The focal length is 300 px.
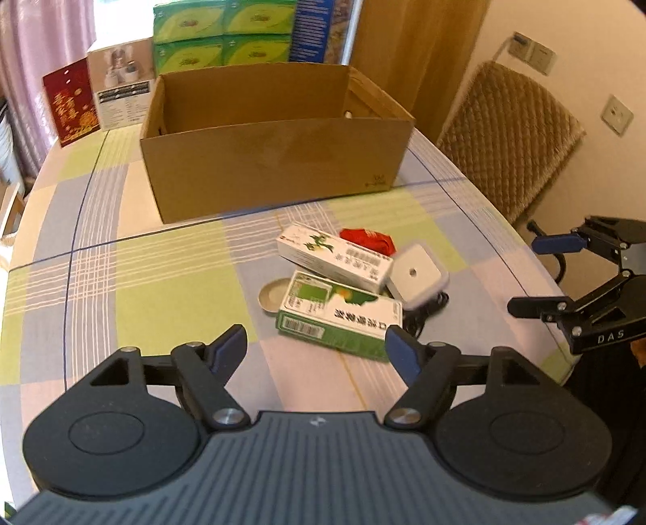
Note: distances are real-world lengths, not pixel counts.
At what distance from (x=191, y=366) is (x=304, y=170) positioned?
31.7cm

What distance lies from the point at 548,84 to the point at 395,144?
725 millimetres

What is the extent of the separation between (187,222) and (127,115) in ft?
1.089

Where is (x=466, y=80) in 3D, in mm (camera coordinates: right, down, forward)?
(548, -650, 870)

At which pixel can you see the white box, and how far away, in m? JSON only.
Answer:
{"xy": [335, 259], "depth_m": 0.312}

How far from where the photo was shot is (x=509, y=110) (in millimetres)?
714

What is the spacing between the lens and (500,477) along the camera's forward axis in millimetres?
35

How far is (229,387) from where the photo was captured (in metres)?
0.249

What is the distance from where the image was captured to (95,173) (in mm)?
389

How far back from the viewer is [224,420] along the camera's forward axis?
2.25 inches

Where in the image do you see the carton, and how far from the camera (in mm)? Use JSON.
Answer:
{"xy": [279, 162], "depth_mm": 339}

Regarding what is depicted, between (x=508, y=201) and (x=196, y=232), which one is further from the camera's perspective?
(x=508, y=201)

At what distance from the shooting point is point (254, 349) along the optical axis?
0.905ft

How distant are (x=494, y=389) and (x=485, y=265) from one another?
0.383 metres

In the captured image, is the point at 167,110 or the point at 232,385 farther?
the point at 167,110

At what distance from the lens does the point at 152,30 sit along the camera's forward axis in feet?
1.252

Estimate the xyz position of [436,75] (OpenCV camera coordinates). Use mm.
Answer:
(407, -621, 837)

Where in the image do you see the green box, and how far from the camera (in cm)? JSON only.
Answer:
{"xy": [339, 315], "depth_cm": 26.7}

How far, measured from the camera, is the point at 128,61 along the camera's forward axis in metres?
0.377
